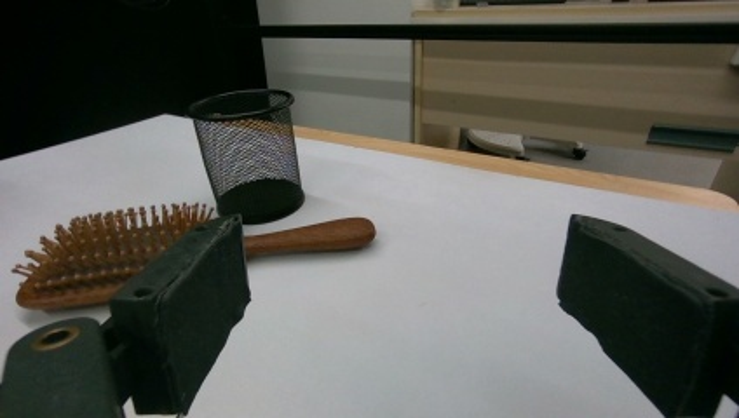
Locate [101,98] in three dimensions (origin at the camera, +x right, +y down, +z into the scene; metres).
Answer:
(-0.737, -0.304, 1.038)

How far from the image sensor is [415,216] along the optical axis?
0.34m

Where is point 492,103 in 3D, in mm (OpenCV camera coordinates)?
(457, -388, 1400)

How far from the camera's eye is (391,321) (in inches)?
9.06

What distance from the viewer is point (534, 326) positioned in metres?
0.22

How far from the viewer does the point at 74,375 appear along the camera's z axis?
0.05m

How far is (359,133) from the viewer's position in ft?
5.59

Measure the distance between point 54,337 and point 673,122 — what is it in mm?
1490

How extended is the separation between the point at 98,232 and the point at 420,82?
1.40 metres

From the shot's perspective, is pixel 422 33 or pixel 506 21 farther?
pixel 506 21

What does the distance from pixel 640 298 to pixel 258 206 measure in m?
0.30

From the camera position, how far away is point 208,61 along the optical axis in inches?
53.89

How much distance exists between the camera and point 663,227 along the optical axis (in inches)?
11.94

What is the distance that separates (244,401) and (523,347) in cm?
15.0

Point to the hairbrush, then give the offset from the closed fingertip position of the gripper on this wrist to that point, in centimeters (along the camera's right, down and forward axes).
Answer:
(129, 239), offset (-17.9, 1.6, 15.5)

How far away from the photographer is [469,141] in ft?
6.82

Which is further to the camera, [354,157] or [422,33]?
[422,33]

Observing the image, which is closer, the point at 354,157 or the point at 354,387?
the point at 354,387
